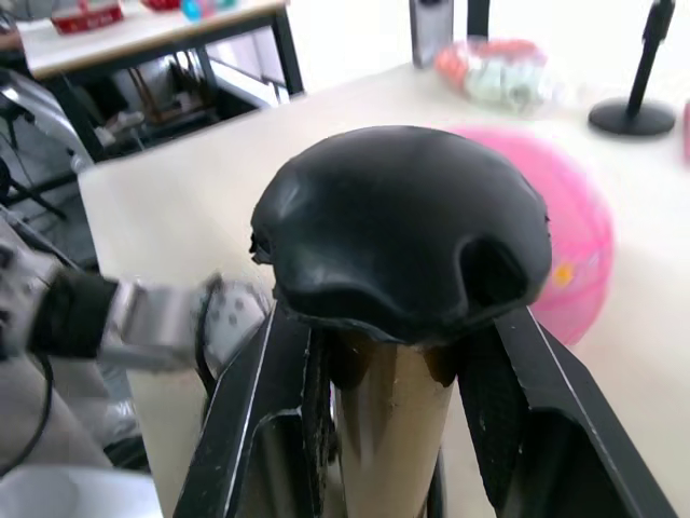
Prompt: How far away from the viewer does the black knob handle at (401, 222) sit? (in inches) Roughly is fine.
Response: The camera is 2 inches from the black knob handle at (401, 222).

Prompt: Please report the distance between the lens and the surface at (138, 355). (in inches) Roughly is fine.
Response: The depth is 12 inches.

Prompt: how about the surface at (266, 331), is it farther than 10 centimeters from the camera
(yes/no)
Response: No

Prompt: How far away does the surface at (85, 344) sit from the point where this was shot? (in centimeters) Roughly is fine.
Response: 28 centimeters, roughly.

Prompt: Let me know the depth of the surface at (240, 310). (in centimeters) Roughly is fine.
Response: Depth: 29 centimeters.

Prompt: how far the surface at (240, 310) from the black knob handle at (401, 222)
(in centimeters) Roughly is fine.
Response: ~25 centimeters

